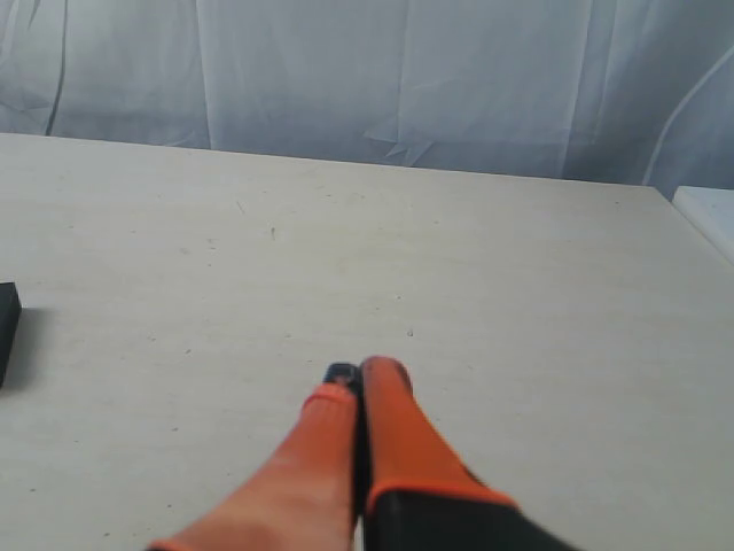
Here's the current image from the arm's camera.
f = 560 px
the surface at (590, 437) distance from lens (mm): 351
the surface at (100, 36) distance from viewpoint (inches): 27.1
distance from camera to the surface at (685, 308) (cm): 47.7
